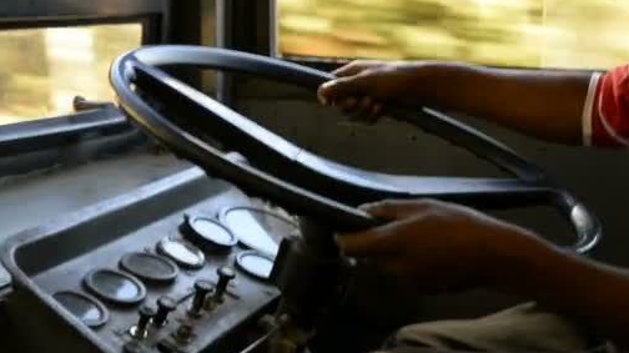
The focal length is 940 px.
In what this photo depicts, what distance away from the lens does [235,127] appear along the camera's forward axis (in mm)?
1090

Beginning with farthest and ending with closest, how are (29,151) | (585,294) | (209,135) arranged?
(29,151) > (209,135) > (585,294)

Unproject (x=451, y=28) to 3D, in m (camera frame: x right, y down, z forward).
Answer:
(0.27, -0.29, 1.84)

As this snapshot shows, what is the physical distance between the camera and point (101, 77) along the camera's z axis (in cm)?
192

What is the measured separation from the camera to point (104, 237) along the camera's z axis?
4.54ft

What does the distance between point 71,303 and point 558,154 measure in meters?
0.97

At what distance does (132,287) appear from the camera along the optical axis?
1.30m

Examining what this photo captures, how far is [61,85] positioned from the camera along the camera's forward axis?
6.07 ft

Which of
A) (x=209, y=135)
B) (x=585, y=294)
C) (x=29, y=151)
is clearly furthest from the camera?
(x=29, y=151)

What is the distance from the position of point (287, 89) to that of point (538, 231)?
586 millimetres

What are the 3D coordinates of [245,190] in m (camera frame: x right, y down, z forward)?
(-0.07, 0.01, 0.92)

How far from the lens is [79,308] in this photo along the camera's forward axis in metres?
1.22

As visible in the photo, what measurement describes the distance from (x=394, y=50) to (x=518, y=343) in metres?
0.90

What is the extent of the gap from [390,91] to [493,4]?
58 centimetres

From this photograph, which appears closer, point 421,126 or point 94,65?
point 421,126

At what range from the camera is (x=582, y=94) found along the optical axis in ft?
4.30

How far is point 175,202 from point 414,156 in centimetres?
56

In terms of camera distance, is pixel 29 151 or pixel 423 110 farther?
pixel 29 151

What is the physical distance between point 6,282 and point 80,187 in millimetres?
461

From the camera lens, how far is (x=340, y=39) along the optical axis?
1952mm

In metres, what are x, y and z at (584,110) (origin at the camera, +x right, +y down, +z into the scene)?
(0.38, -0.09, 1.30)

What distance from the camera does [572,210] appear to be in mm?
1210

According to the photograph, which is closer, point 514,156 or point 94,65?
point 514,156
